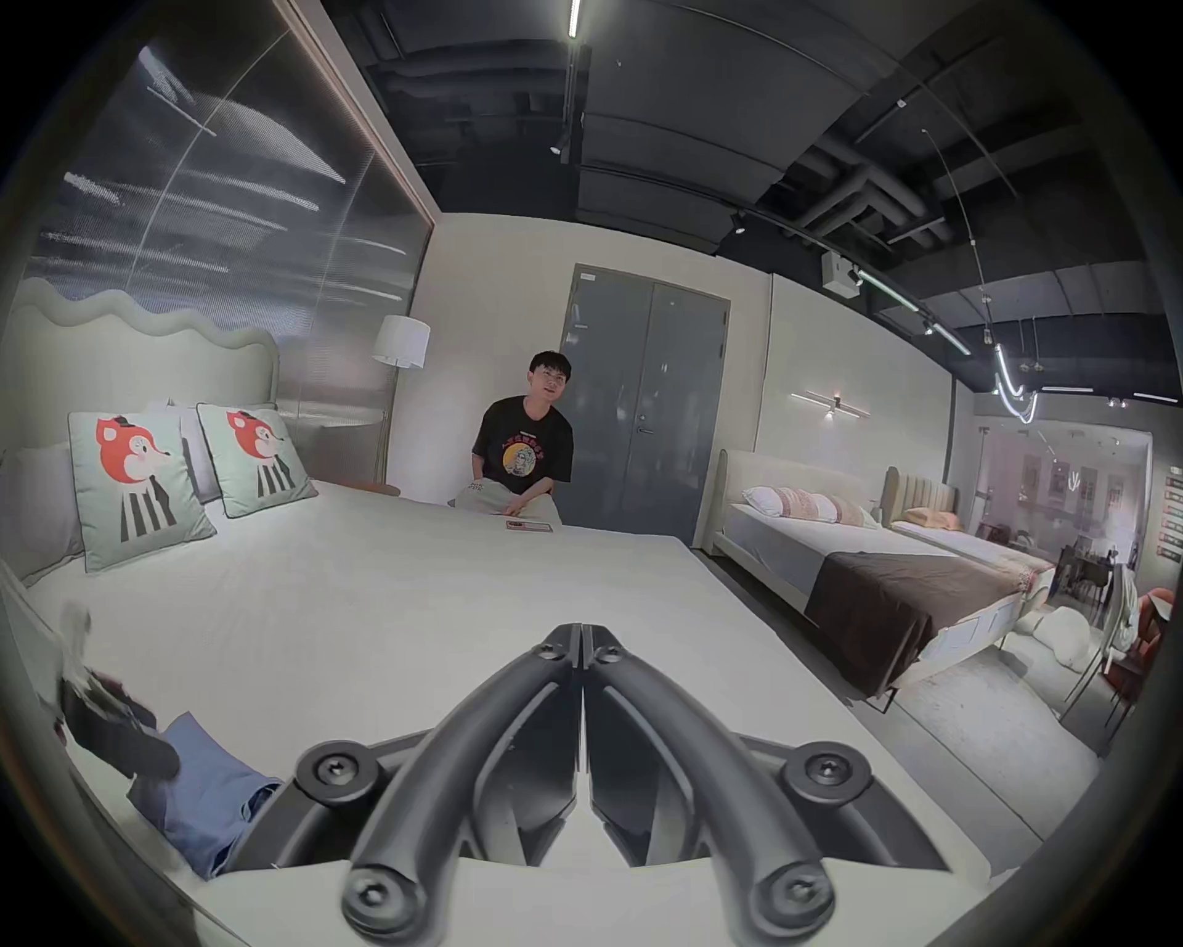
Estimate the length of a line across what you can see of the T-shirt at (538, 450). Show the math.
True span ≈ 48.6 cm
Endpoints: (479, 431), (571, 462)
Span in the image = √((571 - 479)² + (462 - 431)²) = 97 px
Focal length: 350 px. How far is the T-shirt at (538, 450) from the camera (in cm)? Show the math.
Distance from the camera = focal length · true span / span in the image = 350 · 48.6 / 97 = 175.4 cm
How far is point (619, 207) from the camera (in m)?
2.345
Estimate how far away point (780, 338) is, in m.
2.903
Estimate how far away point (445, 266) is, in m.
2.560
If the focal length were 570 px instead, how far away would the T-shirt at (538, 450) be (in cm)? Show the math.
Distance from the camera = focal length · true span / span in the image = 570 · 48.6 / 97 = 285.6 cm
